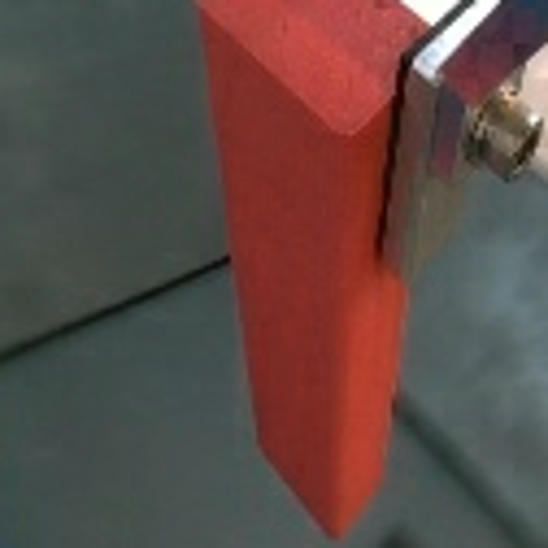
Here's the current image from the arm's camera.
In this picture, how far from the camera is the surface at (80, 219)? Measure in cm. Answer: around 53.2cm
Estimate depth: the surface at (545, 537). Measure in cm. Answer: around 52.1cm
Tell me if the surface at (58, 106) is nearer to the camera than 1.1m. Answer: yes
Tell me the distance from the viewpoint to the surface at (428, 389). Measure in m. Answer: around 0.579m
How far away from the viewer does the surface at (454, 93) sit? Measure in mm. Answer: around 102mm
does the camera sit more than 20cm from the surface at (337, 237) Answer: no
